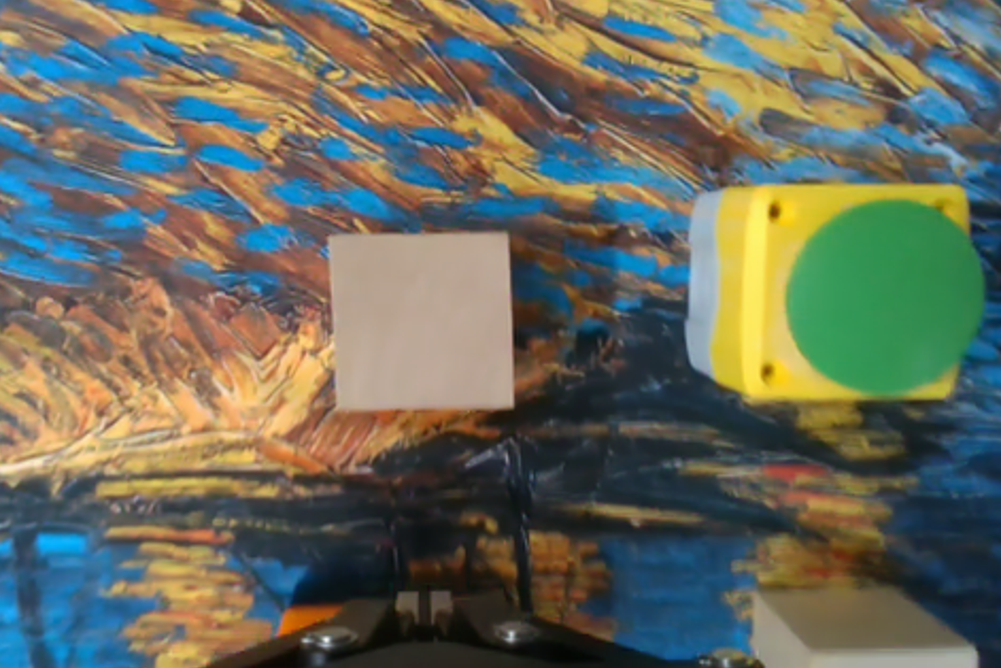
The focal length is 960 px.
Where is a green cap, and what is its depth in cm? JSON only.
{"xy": [887, 277], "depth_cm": 29.1}
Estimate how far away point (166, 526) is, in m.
0.378
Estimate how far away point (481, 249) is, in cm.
30.9
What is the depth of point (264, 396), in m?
0.371
